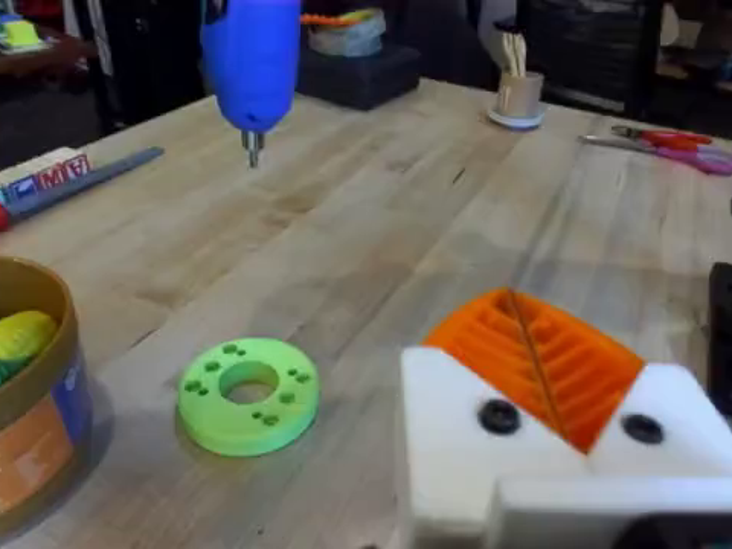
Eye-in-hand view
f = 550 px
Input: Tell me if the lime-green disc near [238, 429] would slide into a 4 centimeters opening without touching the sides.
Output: No
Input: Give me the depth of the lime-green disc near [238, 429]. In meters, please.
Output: 0.328
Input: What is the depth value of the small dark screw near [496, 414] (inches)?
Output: 4.4
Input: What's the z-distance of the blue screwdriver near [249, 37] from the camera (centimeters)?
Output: 24.9
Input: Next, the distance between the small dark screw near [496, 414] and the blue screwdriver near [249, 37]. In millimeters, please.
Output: 209
